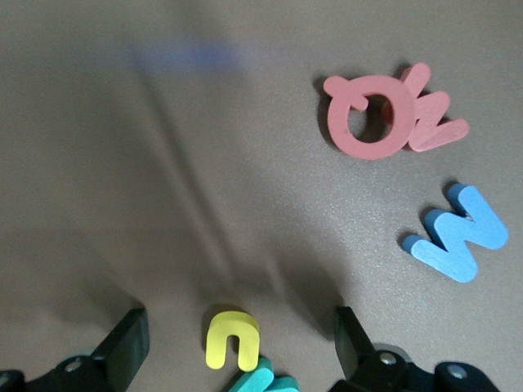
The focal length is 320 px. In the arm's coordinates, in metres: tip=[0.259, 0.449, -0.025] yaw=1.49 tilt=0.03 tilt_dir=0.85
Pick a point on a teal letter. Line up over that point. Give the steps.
Teal letter: at (263, 380)
Spot straight below the gripper: (242, 312)
Offset right in the image ≈ 0.010 m
Offset up in the image ≈ -0.019 m
Image right, in the arm's axes = (cos(yaw), sin(yaw)) = (cos(1.49), sin(1.49)) = (0.081, 0.997)
Image up, in the arm's axes = (-sin(yaw), cos(yaw)) = (-0.997, 0.081)
Move = offset right × image right + offset up × image up = 0.010 × (0.081, 0.997) + (-0.019) × (-0.997, 0.081) = (0.020, 0.008) m
Target = tip + move = (0.259, 0.449) + (0.020, 0.008) = (0.279, 0.457) m
Length of the move = √(0.020² + 0.008²) = 0.022 m
Lined up before moving (within 0.02 m)? 0.022 ≥ 0.02, so no
